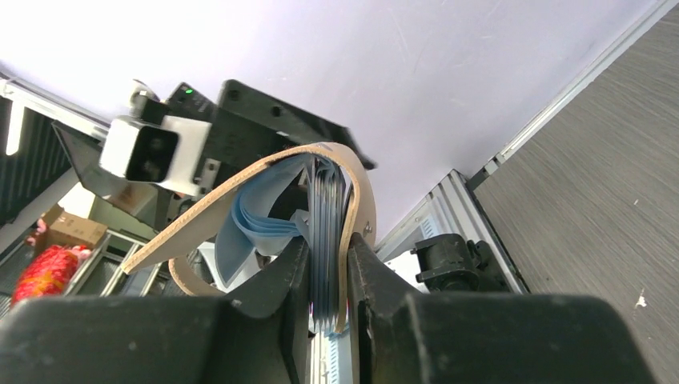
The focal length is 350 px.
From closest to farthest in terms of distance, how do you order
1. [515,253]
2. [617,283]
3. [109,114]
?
[617,283] < [515,253] < [109,114]

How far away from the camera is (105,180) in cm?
66.4

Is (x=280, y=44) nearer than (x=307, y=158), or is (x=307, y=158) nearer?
(x=307, y=158)

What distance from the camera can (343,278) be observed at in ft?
0.408

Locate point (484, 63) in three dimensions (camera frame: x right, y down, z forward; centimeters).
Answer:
(26.7, -23.9, 61.9)

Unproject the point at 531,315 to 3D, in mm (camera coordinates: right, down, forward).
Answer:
(19, 11, 33)

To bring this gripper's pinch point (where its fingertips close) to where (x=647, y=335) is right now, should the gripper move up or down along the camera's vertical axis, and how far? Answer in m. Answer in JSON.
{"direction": "down", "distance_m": 0.124}

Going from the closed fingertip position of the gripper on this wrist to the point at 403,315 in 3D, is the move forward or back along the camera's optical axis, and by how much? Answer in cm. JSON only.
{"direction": "back", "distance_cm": 10.9}

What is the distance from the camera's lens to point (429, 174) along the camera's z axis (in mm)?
763

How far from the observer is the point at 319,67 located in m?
0.617

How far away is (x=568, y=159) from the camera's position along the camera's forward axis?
0.519m

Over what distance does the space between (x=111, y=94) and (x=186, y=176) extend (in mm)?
509

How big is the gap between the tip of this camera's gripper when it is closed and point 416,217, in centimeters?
67.2

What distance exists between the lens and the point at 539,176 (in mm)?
552

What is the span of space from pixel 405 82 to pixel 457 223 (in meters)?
0.286

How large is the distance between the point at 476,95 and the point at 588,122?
0.646 ft

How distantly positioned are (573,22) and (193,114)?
638mm

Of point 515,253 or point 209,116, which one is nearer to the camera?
point 209,116

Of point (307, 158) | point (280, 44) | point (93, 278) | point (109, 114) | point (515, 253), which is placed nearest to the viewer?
point (307, 158)

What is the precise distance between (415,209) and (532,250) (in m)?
0.323

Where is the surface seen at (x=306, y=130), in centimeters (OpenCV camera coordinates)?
(-2.0, -4.6, 23.9)

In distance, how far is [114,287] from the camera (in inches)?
136.94

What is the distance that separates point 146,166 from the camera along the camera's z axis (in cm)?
24.2

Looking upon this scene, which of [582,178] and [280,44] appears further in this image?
[280,44]

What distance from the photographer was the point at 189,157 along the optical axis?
0.263 metres

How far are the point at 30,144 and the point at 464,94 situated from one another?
414.9 cm

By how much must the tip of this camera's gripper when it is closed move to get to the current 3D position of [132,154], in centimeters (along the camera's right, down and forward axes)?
(-13.2, -4.6, 8.0)
